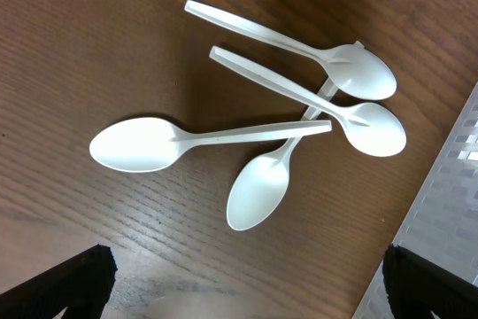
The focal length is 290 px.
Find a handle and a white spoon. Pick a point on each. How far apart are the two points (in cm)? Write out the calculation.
Handle: pixel (280, 131), depth ≈ 20.7 cm
White spoon: pixel (360, 74), depth ≈ 21.2 cm
Offset in the image plane ≈ 7.4 cm
Depth offset = 21.2 - 20.7 = 0.5 cm
Distance = sqrt(offset in the image plane^2 + depth offset^2) = sqrt(7.4^2 + 0.5^2) = 7.4 cm
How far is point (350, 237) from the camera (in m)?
0.235
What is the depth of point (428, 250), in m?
0.201
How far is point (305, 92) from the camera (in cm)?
20.5
